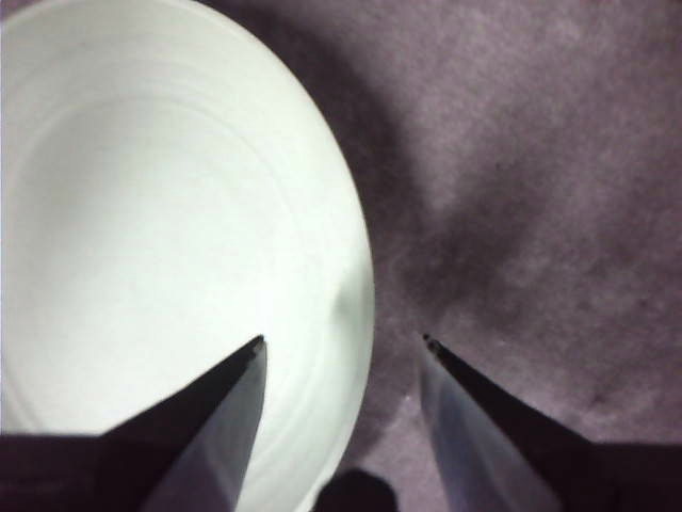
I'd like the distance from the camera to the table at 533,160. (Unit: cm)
The table at 533,160 has a depth from the camera of 14.1 cm.
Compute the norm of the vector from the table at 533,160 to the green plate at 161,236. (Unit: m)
The Euclidean distance from the table at 533,160 to the green plate at 161,236 measures 0.132 m.
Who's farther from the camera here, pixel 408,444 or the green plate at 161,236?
Between pixel 408,444 and the green plate at 161,236, the one lying at greater depth is the green plate at 161,236.
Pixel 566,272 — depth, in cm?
Pixel 566,272 lies at roughly 13.9 cm from the camera.
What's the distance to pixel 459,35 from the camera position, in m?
The z-distance from the camera to pixel 459,35 is 0.146 m.
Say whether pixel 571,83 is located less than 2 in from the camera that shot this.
Nope
